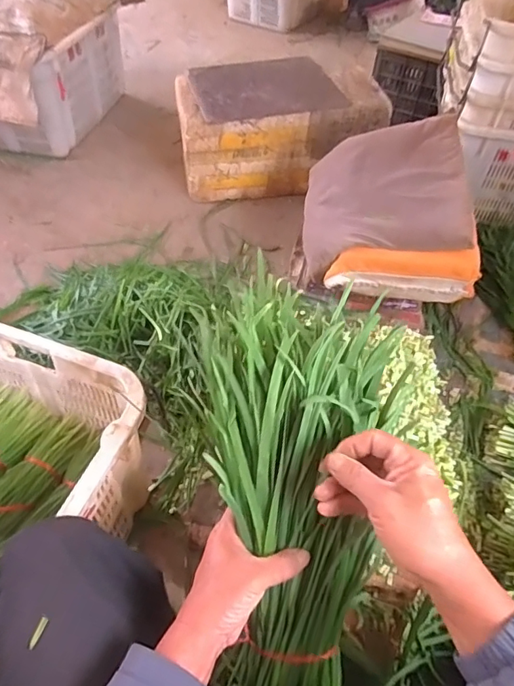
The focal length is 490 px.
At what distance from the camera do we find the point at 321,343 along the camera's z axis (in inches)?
18.18

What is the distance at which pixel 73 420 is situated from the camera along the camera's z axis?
0.861m

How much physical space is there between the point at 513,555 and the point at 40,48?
187.2 centimetres

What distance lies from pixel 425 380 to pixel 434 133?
65.9 centimetres

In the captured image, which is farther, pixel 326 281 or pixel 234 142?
pixel 234 142

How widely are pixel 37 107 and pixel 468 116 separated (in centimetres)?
137.5

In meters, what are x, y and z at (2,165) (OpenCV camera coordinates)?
(-0.956, -0.667, 1.825)

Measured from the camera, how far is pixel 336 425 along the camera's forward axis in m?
0.463

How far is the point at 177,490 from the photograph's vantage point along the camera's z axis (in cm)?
100.0

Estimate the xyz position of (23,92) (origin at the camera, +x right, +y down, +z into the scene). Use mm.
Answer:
(-776, -831, 1611)

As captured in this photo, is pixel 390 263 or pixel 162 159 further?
pixel 162 159

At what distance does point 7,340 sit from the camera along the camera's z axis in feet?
2.649

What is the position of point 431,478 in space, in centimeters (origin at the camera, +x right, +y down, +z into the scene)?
(13.7, 10.7, 38.3)

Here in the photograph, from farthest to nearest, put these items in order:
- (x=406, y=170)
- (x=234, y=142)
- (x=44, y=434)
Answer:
(x=234, y=142) → (x=406, y=170) → (x=44, y=434)

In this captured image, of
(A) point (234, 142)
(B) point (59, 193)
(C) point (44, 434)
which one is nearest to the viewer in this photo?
(C) point (44, 434)

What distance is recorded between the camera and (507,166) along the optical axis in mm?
1298

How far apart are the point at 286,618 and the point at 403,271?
77.1 cm

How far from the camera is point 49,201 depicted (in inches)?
65.78

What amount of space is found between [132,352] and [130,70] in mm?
2001

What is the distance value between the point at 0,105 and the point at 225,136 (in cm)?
80.6

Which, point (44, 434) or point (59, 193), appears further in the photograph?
point (59, 193)

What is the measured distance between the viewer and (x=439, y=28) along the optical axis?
1751 millimetres

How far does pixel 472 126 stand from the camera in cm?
122.9
